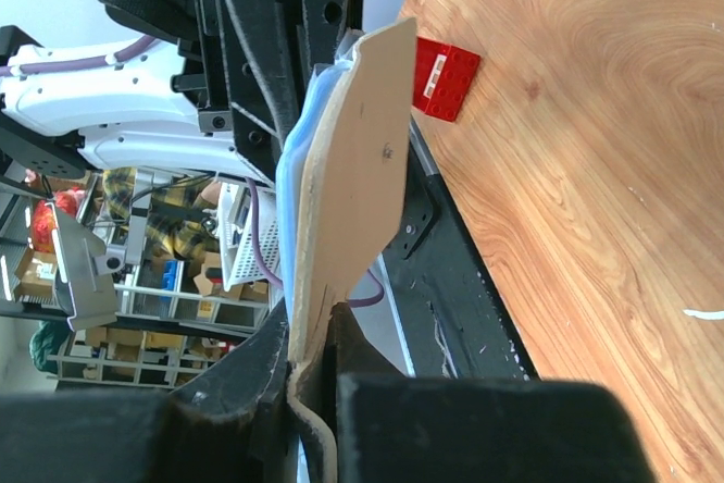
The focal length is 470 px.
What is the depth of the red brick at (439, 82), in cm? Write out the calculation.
Physical size: about 6.3 cm
Edges: (430, 115), (450, 45)
Apparent size = sqrt((450 - 430)^2 + (115 - 45)^2) = 73 px
Depth = focal length * physical size / apparent size = 470 * 6.3 / 73 = 40.6 cm
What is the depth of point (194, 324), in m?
4.321
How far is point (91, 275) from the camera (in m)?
0.828
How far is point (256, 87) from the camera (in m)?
0.202
